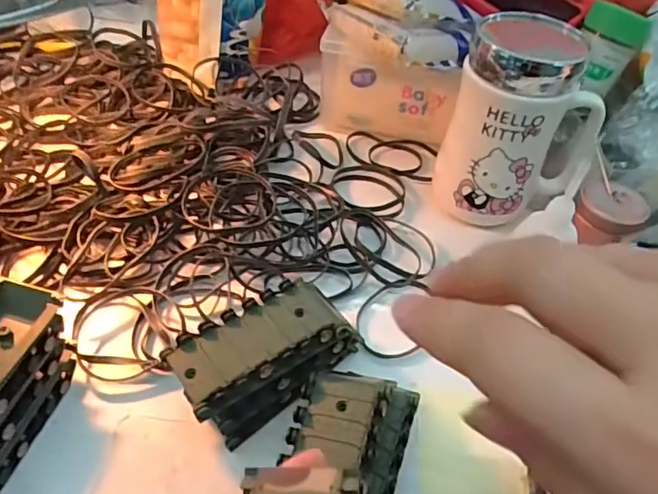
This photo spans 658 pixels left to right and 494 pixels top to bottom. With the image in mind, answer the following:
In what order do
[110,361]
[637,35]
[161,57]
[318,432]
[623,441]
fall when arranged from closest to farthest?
1. [623,441]
2. [318,432]
3. [110,361]
4. [637,35]
5. [161,57]

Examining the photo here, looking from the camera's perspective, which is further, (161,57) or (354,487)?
(161,57)

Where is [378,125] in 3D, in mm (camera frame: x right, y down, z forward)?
(45, -110, 492)

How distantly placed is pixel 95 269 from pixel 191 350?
0.12m

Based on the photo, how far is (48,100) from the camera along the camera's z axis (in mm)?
486

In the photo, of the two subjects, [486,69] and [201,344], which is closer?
[201,344]

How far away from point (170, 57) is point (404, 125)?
221 millimetres

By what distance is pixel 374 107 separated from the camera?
482mm

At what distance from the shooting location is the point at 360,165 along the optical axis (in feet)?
1.54

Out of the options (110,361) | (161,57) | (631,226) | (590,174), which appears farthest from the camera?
(161,57)

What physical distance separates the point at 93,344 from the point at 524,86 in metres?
0.32

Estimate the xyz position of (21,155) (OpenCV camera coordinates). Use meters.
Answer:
(-0.243, -0.072, 0.429)

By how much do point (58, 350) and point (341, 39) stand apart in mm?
313

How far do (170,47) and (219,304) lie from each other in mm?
272

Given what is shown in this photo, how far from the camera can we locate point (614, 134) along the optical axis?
436 millimetres

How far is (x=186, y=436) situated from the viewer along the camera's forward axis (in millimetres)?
289

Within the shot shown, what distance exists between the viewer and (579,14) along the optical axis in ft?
1.49

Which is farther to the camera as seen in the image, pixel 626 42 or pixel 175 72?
pixel 175 72

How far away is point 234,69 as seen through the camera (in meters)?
0.50

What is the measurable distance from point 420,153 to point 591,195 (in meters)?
0.16

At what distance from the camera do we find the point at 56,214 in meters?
0.37

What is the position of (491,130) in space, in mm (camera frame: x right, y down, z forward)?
(109, -78, 365)

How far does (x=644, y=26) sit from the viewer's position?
17.23 inches
